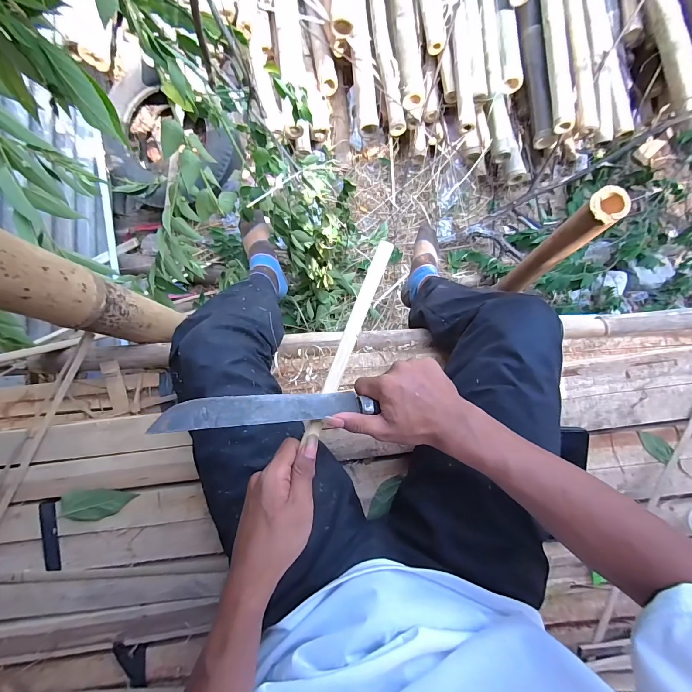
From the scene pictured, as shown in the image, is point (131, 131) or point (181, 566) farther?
point (131, 131)

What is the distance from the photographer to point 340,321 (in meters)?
1.161

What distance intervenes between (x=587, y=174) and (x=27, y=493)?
6.160 feet

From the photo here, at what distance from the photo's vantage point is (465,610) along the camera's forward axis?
13.85 inches

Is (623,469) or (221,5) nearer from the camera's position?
(623,469)

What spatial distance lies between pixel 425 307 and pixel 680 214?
4.827 feet

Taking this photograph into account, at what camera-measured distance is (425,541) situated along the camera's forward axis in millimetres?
406

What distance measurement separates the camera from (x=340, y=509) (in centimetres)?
42.7

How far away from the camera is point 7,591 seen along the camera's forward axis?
0.491 m

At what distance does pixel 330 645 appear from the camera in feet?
1.070

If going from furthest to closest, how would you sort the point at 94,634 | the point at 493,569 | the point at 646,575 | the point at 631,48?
the point at 631,48 > the point at 94,634 > the point at 493,569 > the point at 646,575

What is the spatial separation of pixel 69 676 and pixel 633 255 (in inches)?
71.31

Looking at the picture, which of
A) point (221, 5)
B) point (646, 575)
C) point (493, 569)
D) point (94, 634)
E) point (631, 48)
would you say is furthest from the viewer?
point (631, 48)

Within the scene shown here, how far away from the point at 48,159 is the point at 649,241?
1.811 meters

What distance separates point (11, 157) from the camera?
455 millimetres

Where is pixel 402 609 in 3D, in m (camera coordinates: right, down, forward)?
(0.057, 0.266, 0.338)

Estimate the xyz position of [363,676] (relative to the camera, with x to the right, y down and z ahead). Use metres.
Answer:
(0.016, 0.306, 0.310)

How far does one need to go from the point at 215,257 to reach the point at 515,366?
1203 millimetres

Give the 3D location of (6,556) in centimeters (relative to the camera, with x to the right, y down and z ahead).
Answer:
(-50.5, 31.3, 49.8)

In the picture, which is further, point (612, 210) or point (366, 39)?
point (366, 39)

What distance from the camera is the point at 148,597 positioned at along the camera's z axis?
499mm

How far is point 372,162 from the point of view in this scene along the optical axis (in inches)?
53.27

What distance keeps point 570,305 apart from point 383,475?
41.95 inches
